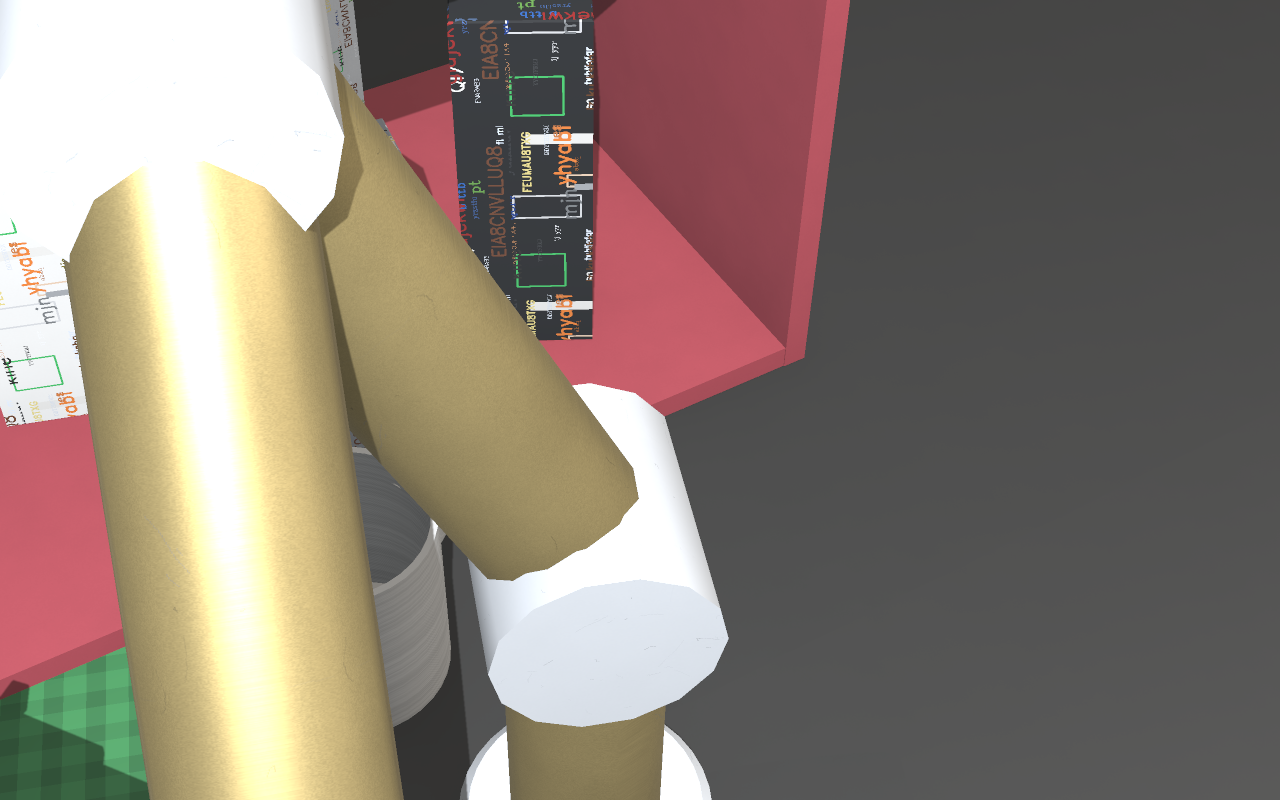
Prompt: Looking at this photo, is pixel [776, 346] farther from the camera than pixel [1088, 105]? Reply YES or NO.
Response: NO

Prompt: Distance of the box at [527, 152] from the lens? No need to be exact. Answer in a sentence.
Response: It's about 80 cm away.

Prompt: Does the camera see pixel [211, 635] at a greater distance than pixel [676, 720]? Reply YES or NO.
Response: NO

Prompt: what is distance of pixel [387, 562] to the camera
No need to be exact. Tell me briefly.
Response: About 78 cm from the camera.

Prompt: Find the depth of pixel [1261, 787]. No need to be exact. Tell me briefly.
Response: Roughly 74 cm.

Prompt: In this picture, how far from the camera is pixel [759, 525]? No need to be exact. Answer in a sentence.
Response: It's roughly 83 cm from the lens.

Prompt: If I drew a straight line from pixel [387, 562] to the box at [527, 152], how long would it be? No need to be exact. Tell me briefly.
Response: Roughly 20 cm.

